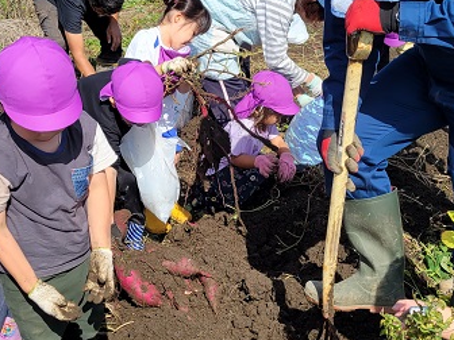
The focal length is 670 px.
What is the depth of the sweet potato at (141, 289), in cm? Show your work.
Edge pixels: (114, 268), (161, 306)
Physical size: about 26.2 cm
Apparent size = sqrt((161 - 114)^2 + (306 - 268)^2) = 60 px
Depth = focal length * physical size / apparent size = 670 * 26.2 / 60 = 292.6 cm
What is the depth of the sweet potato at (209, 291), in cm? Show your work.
Edge pixels: (204, 274), (217, 314)
Physical size: about 18.2 cm
Apparent size = sqrt((217 - 204)^2 + (314 - 274)^2) = 42 px
Depth = focal length * physical size / apparent size = 670 * 18.2 / 42 = 290.3 cm
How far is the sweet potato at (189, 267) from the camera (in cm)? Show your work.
Edge pixels: (162, 262), (211, 276)
Physical size: about 22.5 cm
Apparent size = sqrt((211 - 162)^2 + (276 - 262)^2) = 51 px
Depth = focal length * physical size / apparent size = 670 * 22.5 / 51 = 295.6 cm
